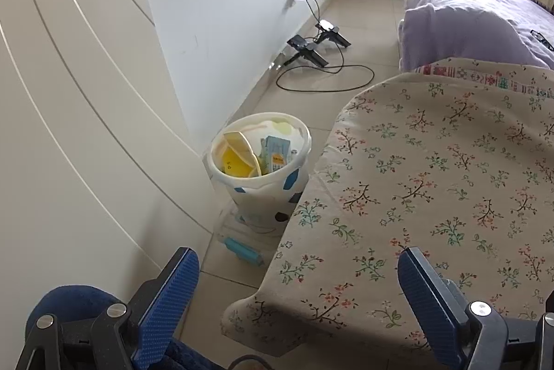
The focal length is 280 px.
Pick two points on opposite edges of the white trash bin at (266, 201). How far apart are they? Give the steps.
Actual span ≈ 21.8 cm
Edges: (239, 213), (279, 113)
Span in the image = √((279 − 239)² + (213 − 113)²) = 108 px
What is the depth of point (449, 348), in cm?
6.2
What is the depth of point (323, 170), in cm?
44.2
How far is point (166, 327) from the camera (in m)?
0.076
